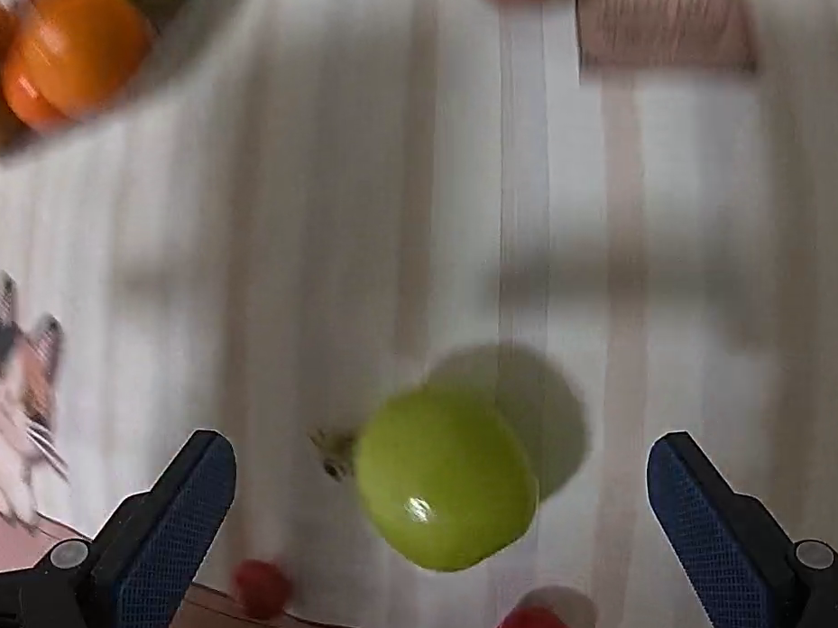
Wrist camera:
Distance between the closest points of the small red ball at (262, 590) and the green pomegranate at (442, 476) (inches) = 3.0
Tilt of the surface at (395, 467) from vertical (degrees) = 68
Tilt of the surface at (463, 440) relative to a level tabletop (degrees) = 28
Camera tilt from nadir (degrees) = 18
